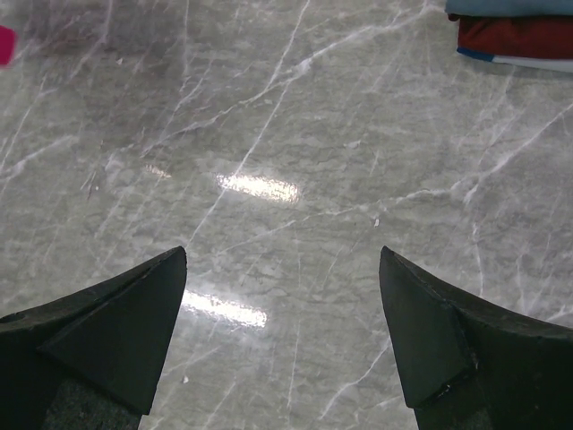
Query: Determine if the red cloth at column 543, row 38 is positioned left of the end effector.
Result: no
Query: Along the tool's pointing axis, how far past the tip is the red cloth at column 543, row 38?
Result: 0.219 m
